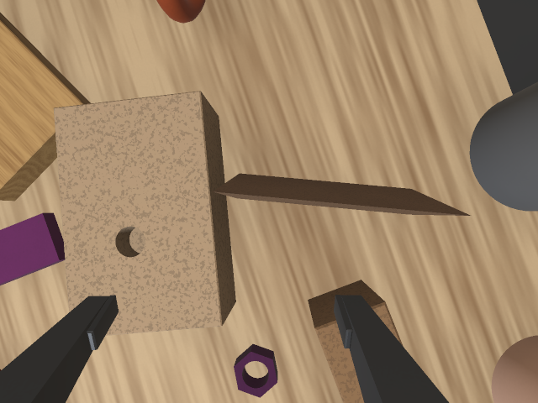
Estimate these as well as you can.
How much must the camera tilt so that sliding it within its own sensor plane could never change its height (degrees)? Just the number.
3
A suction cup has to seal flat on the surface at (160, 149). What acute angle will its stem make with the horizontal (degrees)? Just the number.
90
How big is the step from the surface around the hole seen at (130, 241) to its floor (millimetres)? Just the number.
13
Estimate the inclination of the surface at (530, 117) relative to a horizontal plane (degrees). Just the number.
90
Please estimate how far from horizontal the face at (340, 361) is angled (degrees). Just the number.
0
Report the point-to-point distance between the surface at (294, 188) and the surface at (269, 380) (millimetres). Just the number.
94
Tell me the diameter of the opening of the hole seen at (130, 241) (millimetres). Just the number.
13
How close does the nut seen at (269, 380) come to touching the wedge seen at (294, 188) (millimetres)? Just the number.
73
